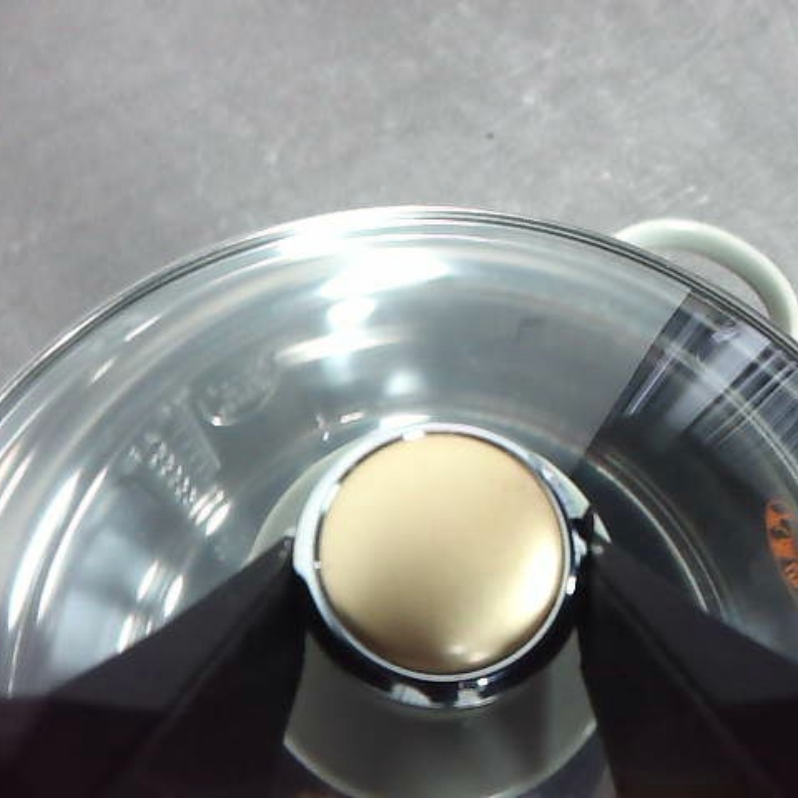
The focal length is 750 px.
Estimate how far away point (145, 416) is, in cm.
20.6
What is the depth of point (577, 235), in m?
0.226
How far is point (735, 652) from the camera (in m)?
0.088
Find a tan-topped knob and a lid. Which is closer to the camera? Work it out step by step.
Tan-topped knob: pixel (444, 544), depth ≈ 10.9 cm
Lid: pixel (448, 383), depth ≈ 23.0 cm
Comparison: 10.9 < 23.0
Answer: tan-topped knob
